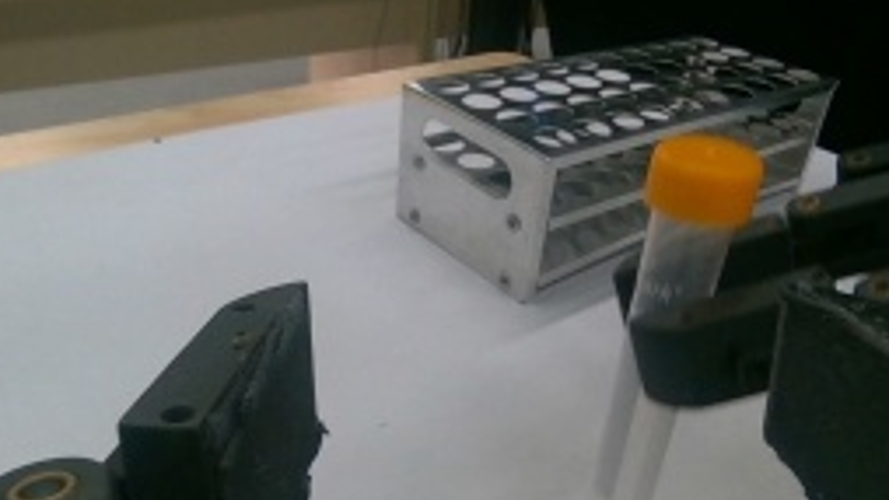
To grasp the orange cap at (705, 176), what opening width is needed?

2.0 cm

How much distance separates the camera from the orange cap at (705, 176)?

13.9 cm

